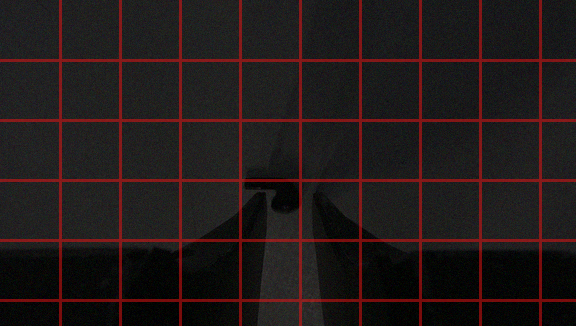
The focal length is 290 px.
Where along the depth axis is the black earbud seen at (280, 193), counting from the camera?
approximately 145 mm

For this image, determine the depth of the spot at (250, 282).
approximately 89 mm

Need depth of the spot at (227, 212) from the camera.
approximately 168 mm

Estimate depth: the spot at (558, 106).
approximately 106 mm

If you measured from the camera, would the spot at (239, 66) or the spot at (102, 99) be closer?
the spot at (239, 66)

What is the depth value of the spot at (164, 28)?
approximately 126 mm

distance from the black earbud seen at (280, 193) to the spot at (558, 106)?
approximately 116 mm

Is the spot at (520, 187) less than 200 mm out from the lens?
yes

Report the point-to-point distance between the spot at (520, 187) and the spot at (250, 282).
approximately 118 mm

